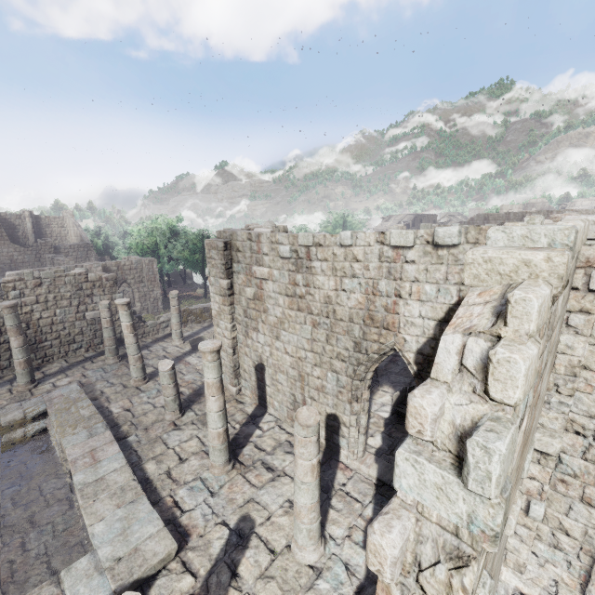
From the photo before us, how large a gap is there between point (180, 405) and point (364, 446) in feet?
22.5

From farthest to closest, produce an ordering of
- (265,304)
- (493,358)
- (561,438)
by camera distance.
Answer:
(265,304), (561,438), (493,358)

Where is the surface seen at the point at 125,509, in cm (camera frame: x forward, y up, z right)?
(725, -517, -418)

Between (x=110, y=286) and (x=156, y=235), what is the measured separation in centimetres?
2520

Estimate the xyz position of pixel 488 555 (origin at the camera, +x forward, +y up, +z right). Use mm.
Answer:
(2371, -2056, 1523)

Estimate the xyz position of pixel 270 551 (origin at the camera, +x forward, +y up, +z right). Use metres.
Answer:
(6.57, -5.62, -0.61)

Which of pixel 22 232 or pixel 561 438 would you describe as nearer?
pixel 561 438

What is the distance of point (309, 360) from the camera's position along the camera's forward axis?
31.5 feet

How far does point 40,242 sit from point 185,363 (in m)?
37.8

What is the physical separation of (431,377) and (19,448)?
45.3 ft

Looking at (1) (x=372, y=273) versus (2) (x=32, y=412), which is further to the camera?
(2) (x=32, y=412)

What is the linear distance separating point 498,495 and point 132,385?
14679 millimetres

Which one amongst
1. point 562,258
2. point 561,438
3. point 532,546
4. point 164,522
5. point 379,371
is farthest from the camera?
point 379,371

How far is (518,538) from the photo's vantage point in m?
5.85

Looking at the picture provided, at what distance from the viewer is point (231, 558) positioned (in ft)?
21.2

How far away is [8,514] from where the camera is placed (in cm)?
778

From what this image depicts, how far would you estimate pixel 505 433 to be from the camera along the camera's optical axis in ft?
6.48

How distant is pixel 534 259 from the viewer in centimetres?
262

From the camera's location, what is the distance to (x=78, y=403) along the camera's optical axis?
1154 cm

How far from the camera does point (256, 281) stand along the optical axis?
10711 millimetres

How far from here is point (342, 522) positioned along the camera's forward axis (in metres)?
7.21

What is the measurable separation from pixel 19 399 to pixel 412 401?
1674cm

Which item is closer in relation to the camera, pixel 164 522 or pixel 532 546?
pixel 532 546
